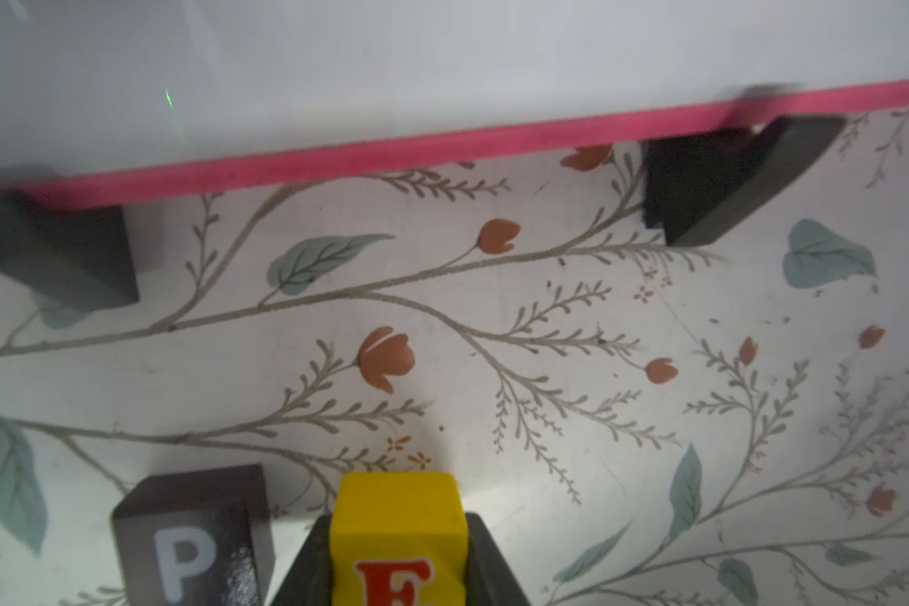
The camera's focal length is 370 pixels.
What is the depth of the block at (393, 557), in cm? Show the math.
True size ≈ 2.9 cm
Edge pixels: (331, 557), (466, 557)
Size in the image = 466 - 331 = 135 px
Depth = focal length * true size / size in the image = 370 * 2.9 / 135 = 7.9 cm
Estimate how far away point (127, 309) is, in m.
0.095
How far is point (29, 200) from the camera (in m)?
0.063
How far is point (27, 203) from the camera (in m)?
0.062
